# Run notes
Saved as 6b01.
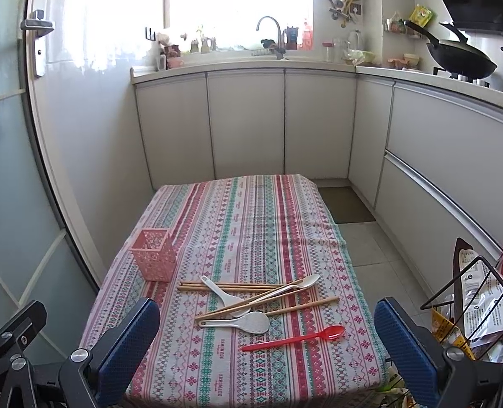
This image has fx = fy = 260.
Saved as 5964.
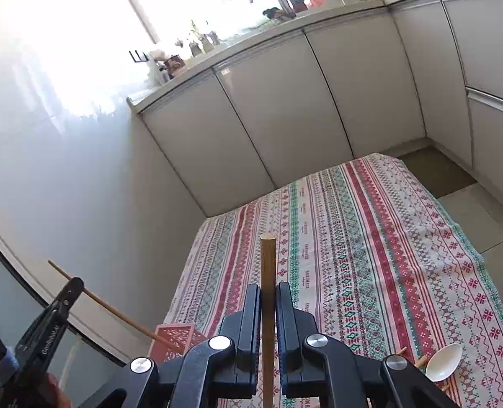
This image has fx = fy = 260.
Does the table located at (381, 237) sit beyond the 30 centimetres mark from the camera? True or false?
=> True.
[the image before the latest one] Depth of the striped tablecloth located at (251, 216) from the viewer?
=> 77.3 centimetres.
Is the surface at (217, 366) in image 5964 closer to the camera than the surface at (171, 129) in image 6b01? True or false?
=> True.
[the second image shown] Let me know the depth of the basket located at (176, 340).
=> 34.6 centimetres.
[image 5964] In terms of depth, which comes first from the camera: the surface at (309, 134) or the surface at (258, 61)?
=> The surface at (258, 61).
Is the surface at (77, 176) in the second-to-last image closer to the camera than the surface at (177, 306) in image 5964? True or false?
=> False.
